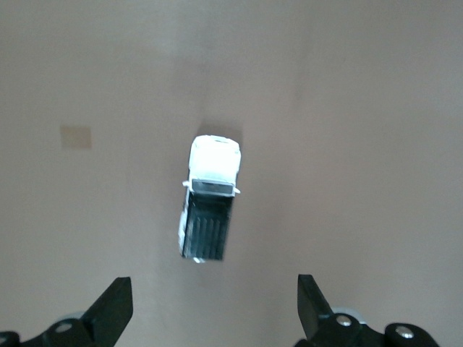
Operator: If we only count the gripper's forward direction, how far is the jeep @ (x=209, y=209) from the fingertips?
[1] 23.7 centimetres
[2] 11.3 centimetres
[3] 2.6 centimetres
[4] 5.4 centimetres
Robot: [2]
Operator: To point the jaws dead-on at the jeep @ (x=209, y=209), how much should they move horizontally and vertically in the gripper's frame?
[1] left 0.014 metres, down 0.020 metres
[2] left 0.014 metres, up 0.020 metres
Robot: [2]
